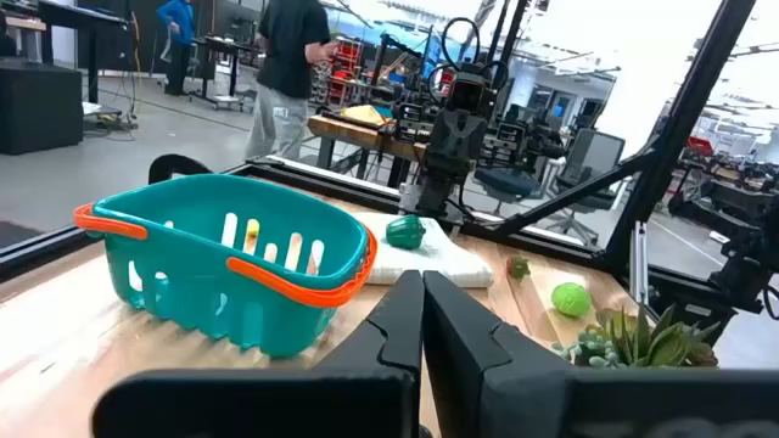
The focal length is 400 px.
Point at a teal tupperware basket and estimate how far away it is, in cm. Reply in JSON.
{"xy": [231, 293], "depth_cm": 30.1}
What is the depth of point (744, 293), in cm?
77.1
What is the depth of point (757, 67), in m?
3.532
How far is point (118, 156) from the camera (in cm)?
308.5
